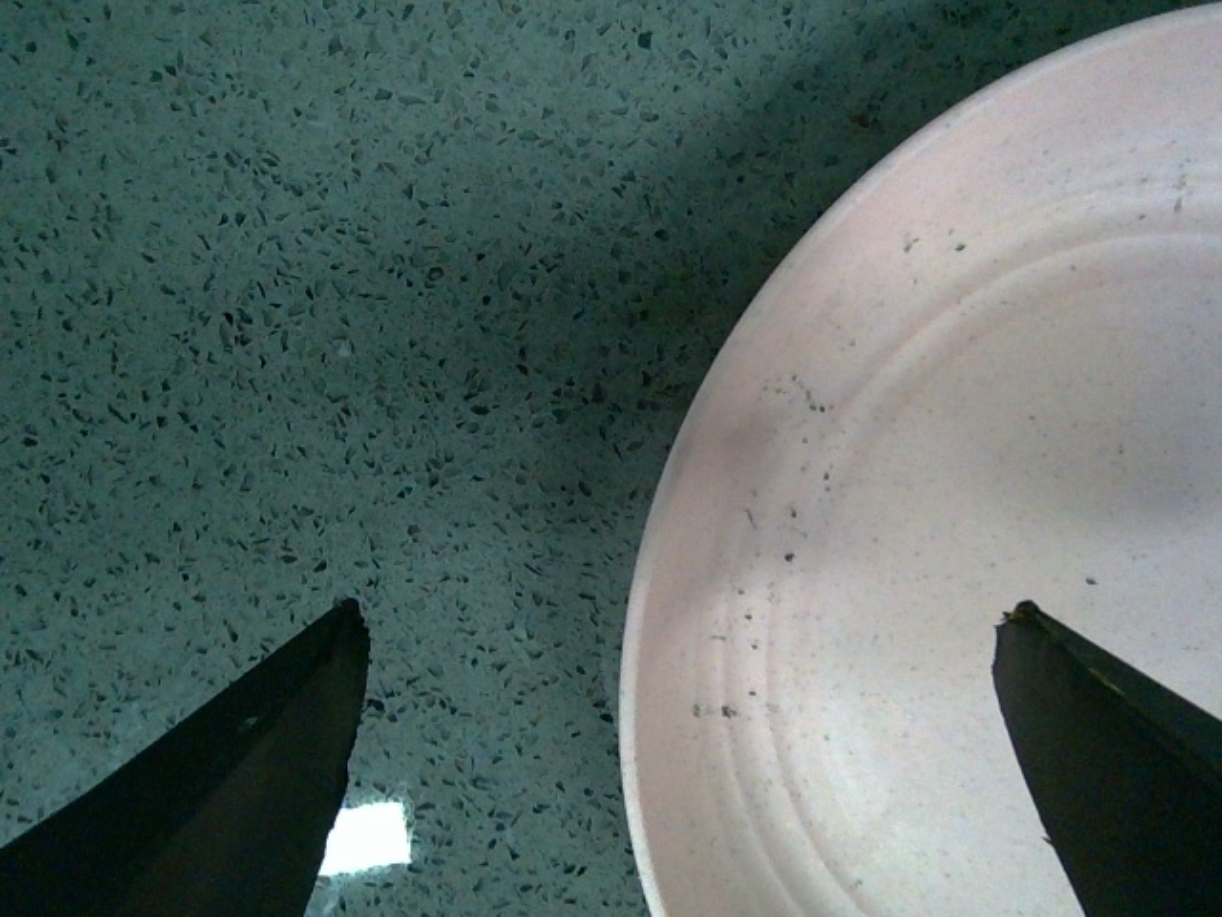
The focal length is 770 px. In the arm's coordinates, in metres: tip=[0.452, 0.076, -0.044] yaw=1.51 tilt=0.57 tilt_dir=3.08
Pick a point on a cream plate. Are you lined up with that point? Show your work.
Cream plate: pixel (957, 419)
Going straight down, the gripper lands at: (665, 610)
Error right in the picture ≈ 0.058 m
Error up in the picture ≈ 0.035 m
Picture right, in the arm's axes = (cos(yaw), sin(yaw)) = (cos(1.51), sin(1.51)) = (0.061, 0.998)
Picture up, in the arm's axes = (-sin(yaw), cos(yaw)) = (-0.998, 0.061)
Move = error right * picture right + error up * picture up = 0.058 * (0.061, 0.998) + 0.035 * (-0.998, 0.061) = (-0.031, 0.060) m
Target = tip + move = (0.452, 0.076) + (-0.031, 0.060) = (0.421, 0.136) m
Distance to move = sqrt((-0.031)^2 + 0.060^2) = 0.068 m
Lined up (within 0.02 m)? 0.068 >= 0.02, so no
